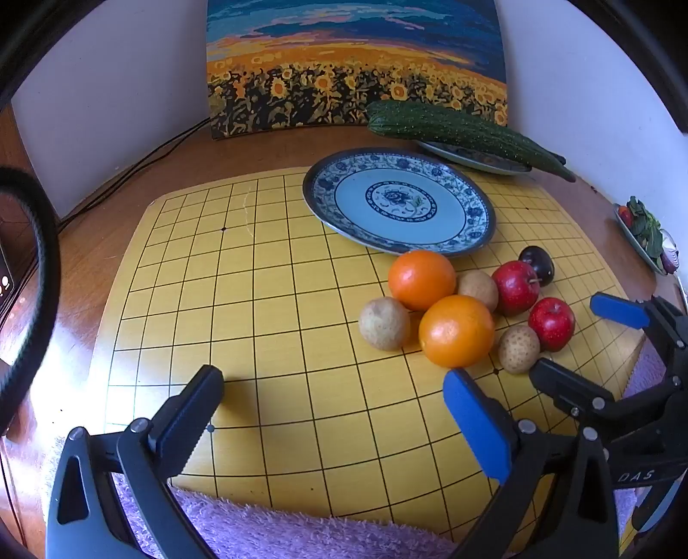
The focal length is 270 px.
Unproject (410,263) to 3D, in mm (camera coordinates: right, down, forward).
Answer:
(36, -14, 118)

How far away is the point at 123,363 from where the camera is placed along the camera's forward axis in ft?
0.37

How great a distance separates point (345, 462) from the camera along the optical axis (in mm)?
91

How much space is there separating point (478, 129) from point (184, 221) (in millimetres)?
294

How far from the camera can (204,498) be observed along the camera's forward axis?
7.3 cm

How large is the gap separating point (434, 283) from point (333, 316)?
52mm

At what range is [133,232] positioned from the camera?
188 millimetres

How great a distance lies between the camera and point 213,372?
96mm

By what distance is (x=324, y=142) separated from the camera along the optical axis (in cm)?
28.1

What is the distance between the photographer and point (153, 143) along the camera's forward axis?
0.31 meters

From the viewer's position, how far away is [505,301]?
0.12 meters

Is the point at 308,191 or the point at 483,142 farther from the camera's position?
the point at 483,142

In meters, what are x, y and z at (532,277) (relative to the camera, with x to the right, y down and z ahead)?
(0.111, -0.008, 0.114)

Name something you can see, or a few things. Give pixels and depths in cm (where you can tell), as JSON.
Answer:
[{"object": "empty blue-and-white plate", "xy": [399, 199], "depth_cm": 18.8}, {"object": "yellow grid board", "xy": [257, 301], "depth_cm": 13.8}, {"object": "purple towel", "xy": [300, 533]}, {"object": "sunflower painting", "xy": [353, 64]}]

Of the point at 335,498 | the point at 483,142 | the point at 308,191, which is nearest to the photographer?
the point at 335,498

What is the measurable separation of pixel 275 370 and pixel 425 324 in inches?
2.75

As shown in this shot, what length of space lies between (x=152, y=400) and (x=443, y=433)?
0.458 ft

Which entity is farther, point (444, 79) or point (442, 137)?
point (444, 79)
